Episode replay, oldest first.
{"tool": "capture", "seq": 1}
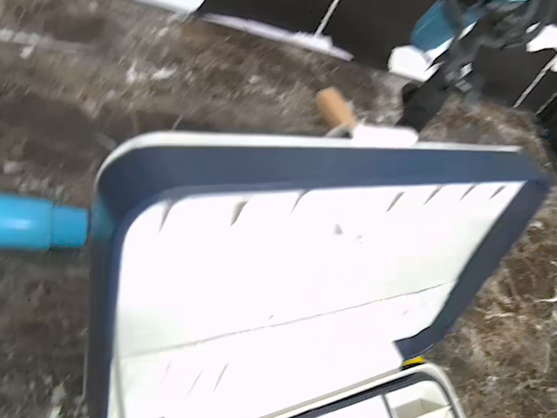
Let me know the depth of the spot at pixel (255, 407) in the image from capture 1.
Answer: about 11.5 inches
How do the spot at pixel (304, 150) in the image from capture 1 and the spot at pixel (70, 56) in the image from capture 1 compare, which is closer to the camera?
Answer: the spot at pixel (304, 150) in the image from capture 1
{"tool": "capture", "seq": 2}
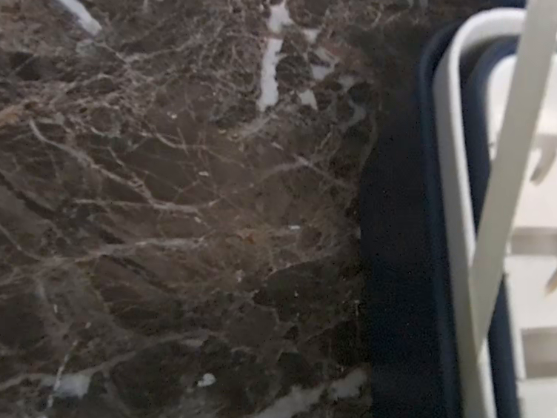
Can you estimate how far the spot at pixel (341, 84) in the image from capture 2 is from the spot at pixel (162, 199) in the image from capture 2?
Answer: about 2.8 inches
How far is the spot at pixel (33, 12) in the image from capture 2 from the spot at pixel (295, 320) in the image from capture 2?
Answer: about 4.6 inches
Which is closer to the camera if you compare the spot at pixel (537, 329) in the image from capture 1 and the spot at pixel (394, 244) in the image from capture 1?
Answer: the spot at pixel (394, 244) in the image from capture 1
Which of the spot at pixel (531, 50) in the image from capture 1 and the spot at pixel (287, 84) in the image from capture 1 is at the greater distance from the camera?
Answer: the spot at pixel (531, 50) in the image from capture 1
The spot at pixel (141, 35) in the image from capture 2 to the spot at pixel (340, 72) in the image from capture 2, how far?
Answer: about 2.5 inches
